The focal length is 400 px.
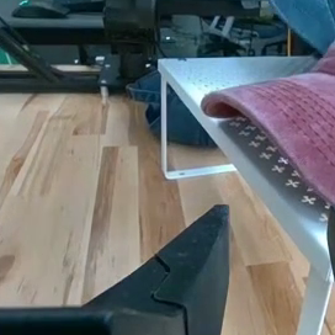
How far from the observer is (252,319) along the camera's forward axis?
0.29m

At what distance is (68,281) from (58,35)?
836 millimetres

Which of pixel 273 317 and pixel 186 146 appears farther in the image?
pixel 186 146

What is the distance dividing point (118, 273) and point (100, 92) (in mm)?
473

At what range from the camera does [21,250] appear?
37.2cm

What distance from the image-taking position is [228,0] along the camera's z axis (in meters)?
1.05

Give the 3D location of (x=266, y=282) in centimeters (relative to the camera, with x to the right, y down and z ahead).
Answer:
(8.1, 9.4, 32.2)

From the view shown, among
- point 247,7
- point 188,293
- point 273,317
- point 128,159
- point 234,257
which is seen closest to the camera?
point 188,293

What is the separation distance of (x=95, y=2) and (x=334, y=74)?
1.05 m

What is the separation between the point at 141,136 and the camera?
1.908ft

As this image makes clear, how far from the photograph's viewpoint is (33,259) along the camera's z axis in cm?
36.2

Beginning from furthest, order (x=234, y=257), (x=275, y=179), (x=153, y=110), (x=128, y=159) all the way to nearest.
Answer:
(x=153, y=110) → (x=128, y=159) → (x=234, y=257) → (x=275, y=179)

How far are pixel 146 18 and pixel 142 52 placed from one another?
0.34m

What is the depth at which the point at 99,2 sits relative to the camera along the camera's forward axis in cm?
114.3

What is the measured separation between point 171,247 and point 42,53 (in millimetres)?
1056

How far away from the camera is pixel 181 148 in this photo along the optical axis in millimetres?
543

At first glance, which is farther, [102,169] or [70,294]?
[102,169]

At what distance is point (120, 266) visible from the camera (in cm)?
34.7

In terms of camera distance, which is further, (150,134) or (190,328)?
(150,134)

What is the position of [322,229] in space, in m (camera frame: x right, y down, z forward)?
(0.061, 0.025, 0.151)

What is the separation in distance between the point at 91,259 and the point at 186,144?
0.24 meters

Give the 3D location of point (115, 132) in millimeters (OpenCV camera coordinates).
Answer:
(-71, -51, 595)

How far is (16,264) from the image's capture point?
35.8 centimetres
